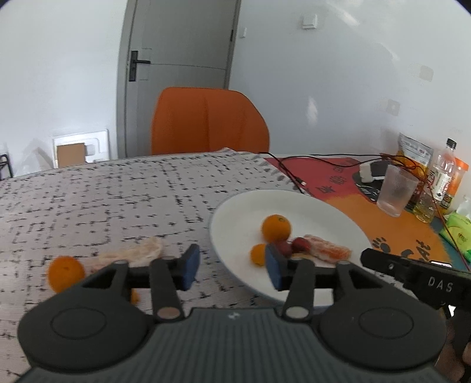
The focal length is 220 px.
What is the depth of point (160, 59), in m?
1.287
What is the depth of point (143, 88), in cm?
134.2
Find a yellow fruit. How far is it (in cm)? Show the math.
Location: (275, 226)
Endpoints: (261, 230), (290, 225)
Size in pixels = sqrt((290 - 261)**2 + (230 - 225)**2) = 29 px
True size ~ 3.6 cm
Depth = focal length * true size / size in pixels = 220 * 3.6 / 29 = 27.3 cm
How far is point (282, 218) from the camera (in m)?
0.262
